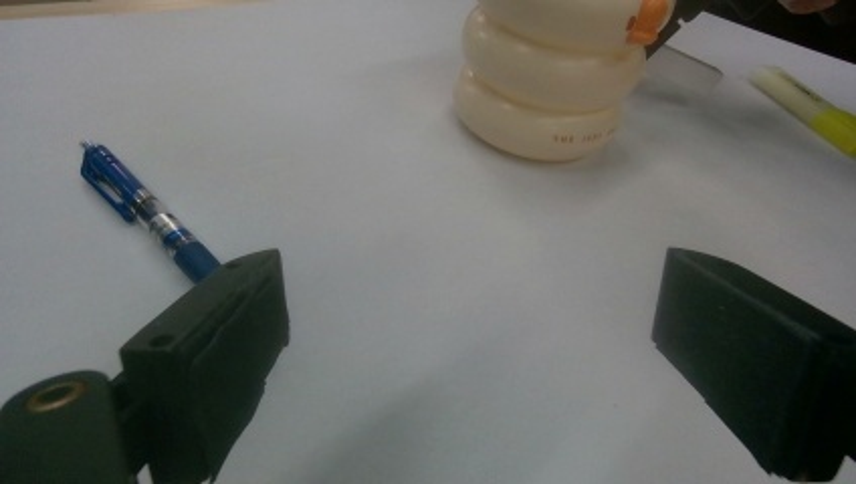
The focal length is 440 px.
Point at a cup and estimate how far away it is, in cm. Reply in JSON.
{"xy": [550, 85], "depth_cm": 21.6}
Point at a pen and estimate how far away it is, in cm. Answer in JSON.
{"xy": [152, 212], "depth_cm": 18.1}
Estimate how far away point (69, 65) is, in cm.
26.8
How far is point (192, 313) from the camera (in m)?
0.066
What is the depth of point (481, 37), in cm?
22.4
